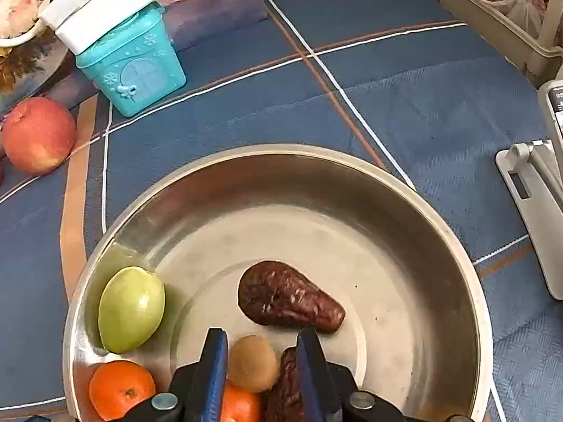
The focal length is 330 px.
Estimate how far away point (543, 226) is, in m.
0.154
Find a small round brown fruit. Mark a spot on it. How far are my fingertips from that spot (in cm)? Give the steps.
Where the fingertips would meet: pixel (261, 344), depth ~ 12.9 cm
Small round brown fruit: pixel (252, 364), depth ~ 14.8 cm
Ahead = object depth - fingertip depth = 14.8 - 12.9 = 1.9 cm
Right of the fingertips ~ -0.4 cm
Down from the fingertips ~ 1.5 cm
Distance = sqrt(ahead**2 + right**2 + down**2) = sqrt(1.9**2 + (-0.4)**2 + 1.5**2) = 2.5 cm
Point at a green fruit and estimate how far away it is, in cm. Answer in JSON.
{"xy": [131, 302], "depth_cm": 17.0}
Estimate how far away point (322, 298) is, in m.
0.161
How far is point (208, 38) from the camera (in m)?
0.294
